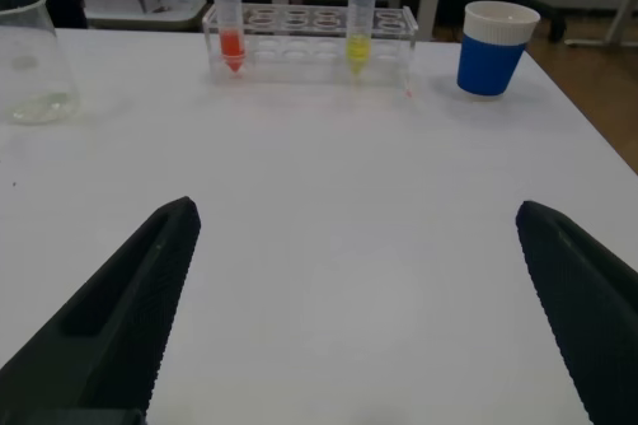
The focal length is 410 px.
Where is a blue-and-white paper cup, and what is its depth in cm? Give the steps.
Pixel: (501, 22)
Edges: (461, 45), (522, 52)
Size in pixels = sqrt((522 - 461)**2 + (52 - 45)**2) = 61 px
Real size ~ 6.5 cm
Distance = focal length * real size / size in pixels = 410 * 6.5 / 61 = 43.7 cm
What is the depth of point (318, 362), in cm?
24.4
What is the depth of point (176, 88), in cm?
48.8
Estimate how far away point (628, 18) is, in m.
2.555
